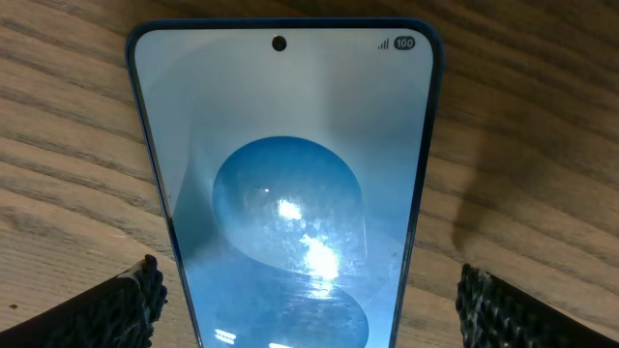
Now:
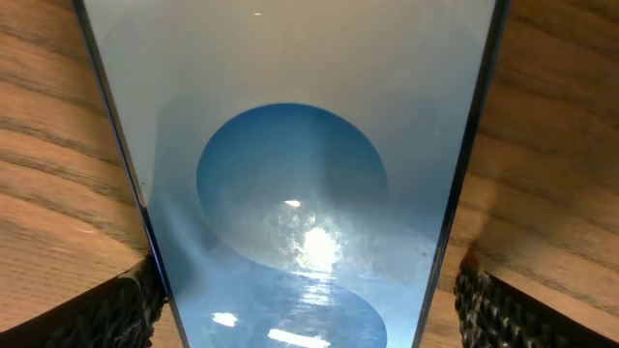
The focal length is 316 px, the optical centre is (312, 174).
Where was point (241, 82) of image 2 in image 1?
[249, 121]
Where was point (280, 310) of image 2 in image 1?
[278, 303]
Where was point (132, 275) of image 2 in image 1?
on the gripper
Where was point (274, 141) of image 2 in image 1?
[273, 164]
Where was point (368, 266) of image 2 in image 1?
[350, 264]
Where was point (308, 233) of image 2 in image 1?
[300, 237]
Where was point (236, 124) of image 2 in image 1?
[245, 151]
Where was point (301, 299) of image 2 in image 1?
[295, 293]
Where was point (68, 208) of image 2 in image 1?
[105, 217]
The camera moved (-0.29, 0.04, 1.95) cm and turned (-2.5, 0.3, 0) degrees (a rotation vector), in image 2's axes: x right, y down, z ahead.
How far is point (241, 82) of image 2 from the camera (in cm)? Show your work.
Same point in image 1: (249, 121)
Lens distortion: small
Without the rotation = (249, 121) rotated by (2.5, -0.3, 0) degrees = (247, 107)
Shift in y = 107 - 82 = 25 px
Pixels from centre = 107 - 174 = -67 px
Depth = (focal length * move down - pixels from centre * move ahead) / shift = (316 * 0.04 - (-67) * 1.95) / 25 = (12.64 - (-130.65)) / 25 = 143.29 / 25 = 5.7 cm
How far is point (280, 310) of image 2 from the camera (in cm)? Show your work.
Same point in image 1: (278, 303)
Lens distortion: small
Without the rotation = (278, 303) rotated by (2.5, -0.3, 0) degrees = (277, 287)
Shift in y = 287 - 310 = -23 px
Pixels from centre = 287 - 174 = 113 px
Depth = (focal length * move down - pixels from centre * move ahead) / shift = (316 * 0.04 - 113 * 1.95) / (-23) = (12.64 - 220.35) / (-23) = -207.71 / (-23) = 9.0 cm
